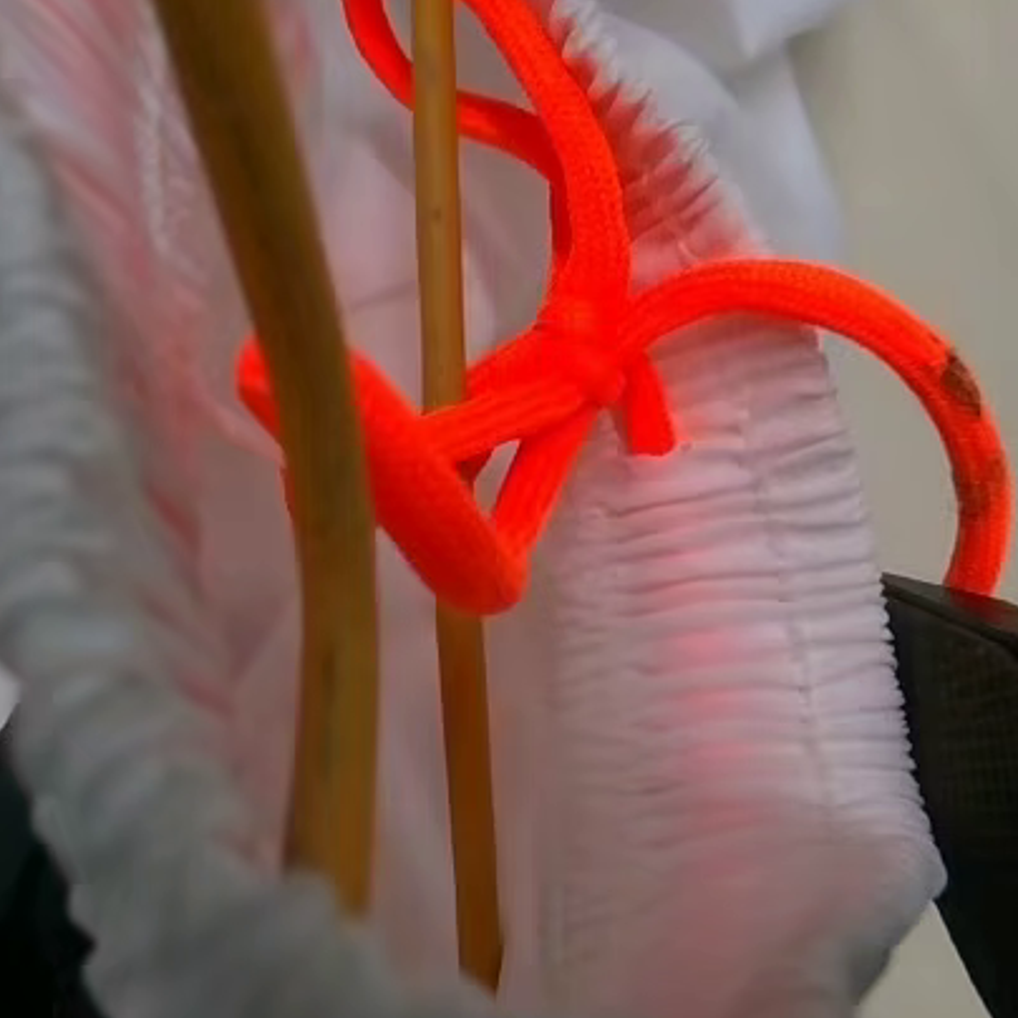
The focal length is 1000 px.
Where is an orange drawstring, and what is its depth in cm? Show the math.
Pixel: (537, 394)
Endpoints: (441, 598), (728, 259)
Apparent size = sqrt((728 - 441)**2 + (598 - 259)**2) = 444 px
Actual size ~ 3.9 cm
Distance from the camera = focal length * actual size / apparent size = 1000 * 3.9 / 444 = 8.8 cm
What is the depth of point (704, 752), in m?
0.08
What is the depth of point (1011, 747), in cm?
7.0
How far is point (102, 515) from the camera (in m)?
0.06
